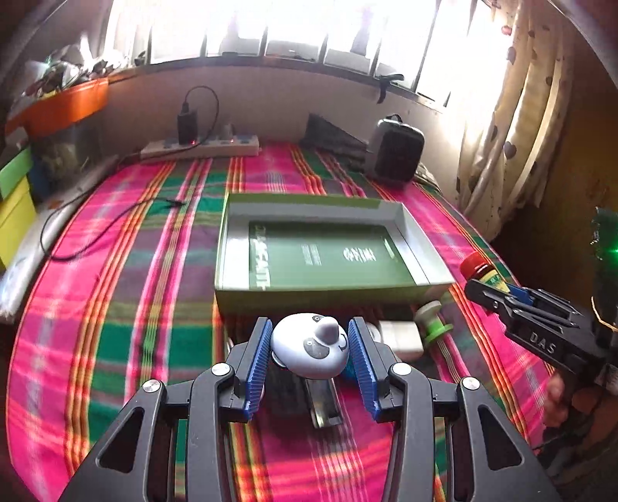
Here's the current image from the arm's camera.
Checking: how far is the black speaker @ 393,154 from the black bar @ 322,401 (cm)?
43.9 cm
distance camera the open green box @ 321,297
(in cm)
19.4 cm
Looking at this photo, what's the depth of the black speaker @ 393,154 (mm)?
414 mm
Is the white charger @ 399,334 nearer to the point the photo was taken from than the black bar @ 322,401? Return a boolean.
False
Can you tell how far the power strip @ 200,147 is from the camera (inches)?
15.7 in
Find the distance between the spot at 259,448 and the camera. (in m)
0.124 m
